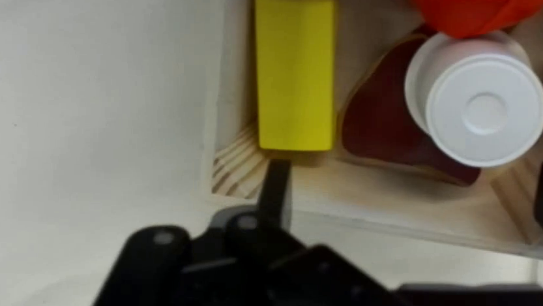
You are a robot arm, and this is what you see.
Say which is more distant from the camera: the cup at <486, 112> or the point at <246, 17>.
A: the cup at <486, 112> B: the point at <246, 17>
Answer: B: the point at <246, 17>
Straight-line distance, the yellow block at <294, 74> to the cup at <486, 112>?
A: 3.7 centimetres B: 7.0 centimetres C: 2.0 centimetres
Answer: B: 7.0 centimetres
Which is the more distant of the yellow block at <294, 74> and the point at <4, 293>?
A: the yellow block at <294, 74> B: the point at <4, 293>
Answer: B: the point at <4, 293>
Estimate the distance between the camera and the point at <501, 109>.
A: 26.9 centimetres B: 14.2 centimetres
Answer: B: 14.2 centimetres
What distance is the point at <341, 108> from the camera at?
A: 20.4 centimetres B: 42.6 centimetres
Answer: A: 20.4 centimetres
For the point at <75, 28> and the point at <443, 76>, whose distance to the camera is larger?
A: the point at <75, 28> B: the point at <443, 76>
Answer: A: the point at <75, 28>
